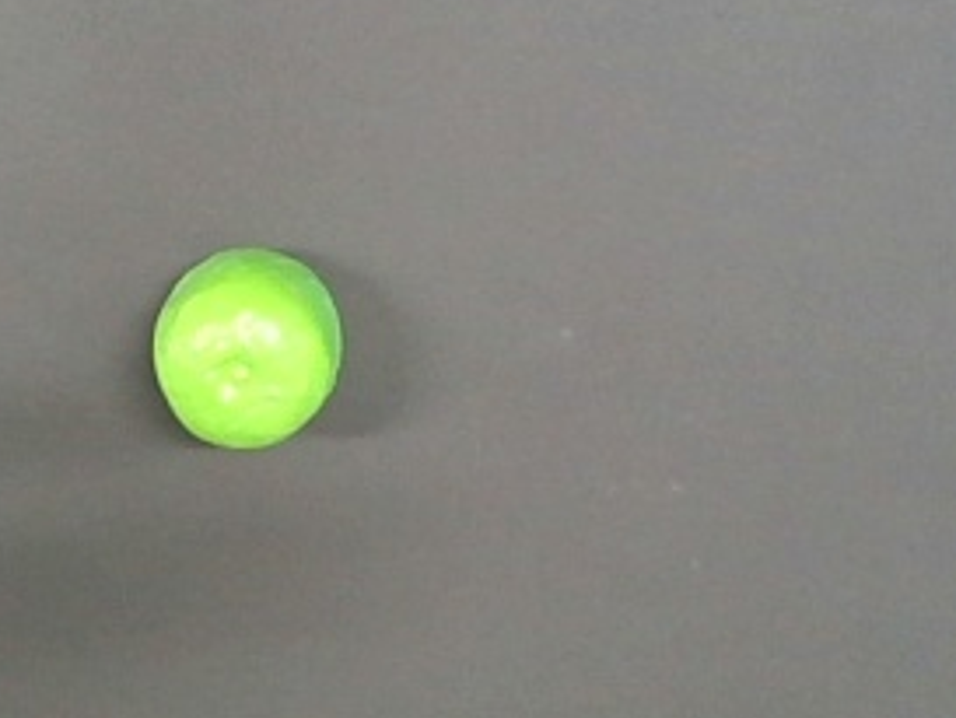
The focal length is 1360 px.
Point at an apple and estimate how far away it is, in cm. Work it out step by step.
Position in the image: (253, 348)
Opposite edges: (248, 250), (248, 450)
Size in pixels = 450 - 250 = 200 px
Actual size ≈ 7.9 cm
Distance = focal length · actual size / size in pixels = 1360 · 7.9 / 200 = 53.7 cm
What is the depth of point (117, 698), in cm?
62.1
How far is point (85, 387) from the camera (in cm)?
58.7
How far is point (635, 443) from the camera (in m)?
0.594
